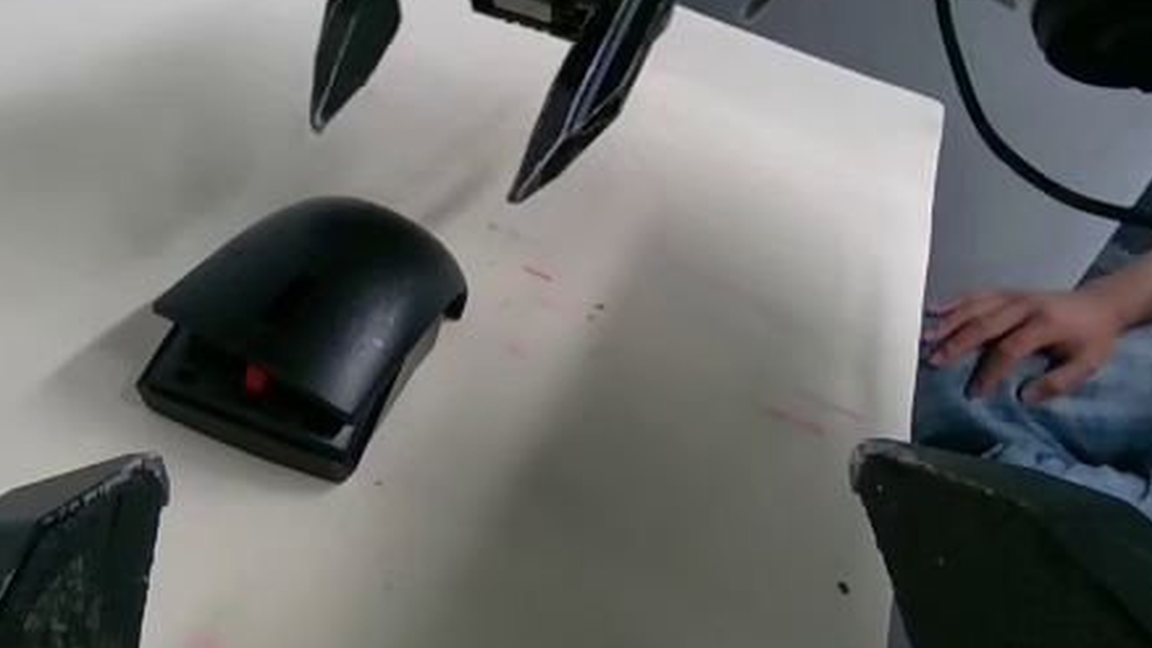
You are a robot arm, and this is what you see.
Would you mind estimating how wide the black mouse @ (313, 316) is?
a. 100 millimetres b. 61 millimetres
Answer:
b
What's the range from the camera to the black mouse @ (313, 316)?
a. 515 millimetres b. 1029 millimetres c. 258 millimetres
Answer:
c
